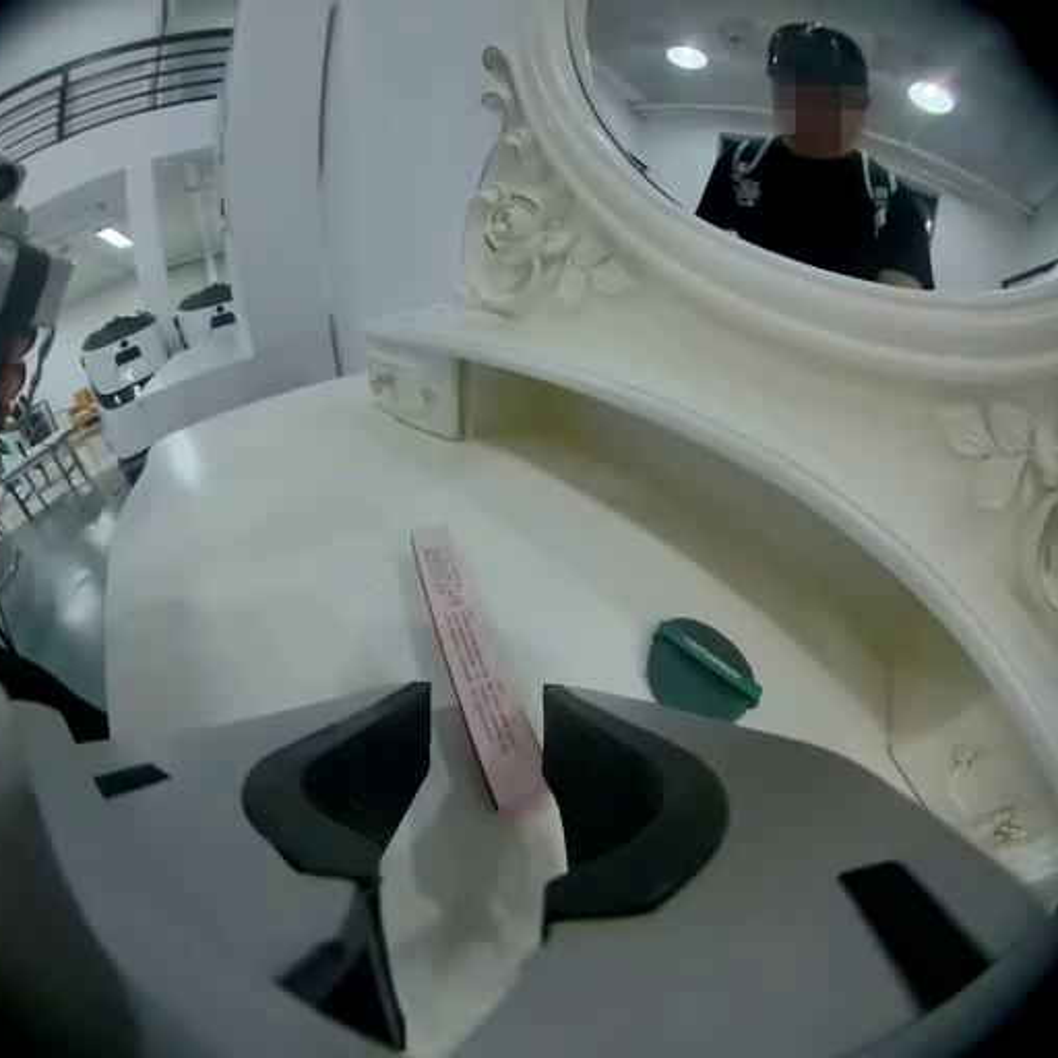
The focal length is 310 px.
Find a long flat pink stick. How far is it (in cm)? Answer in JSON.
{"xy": [470, 664], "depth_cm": 11.1}
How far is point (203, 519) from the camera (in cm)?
18.7
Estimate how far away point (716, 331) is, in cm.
16.9
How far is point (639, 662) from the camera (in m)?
0.13
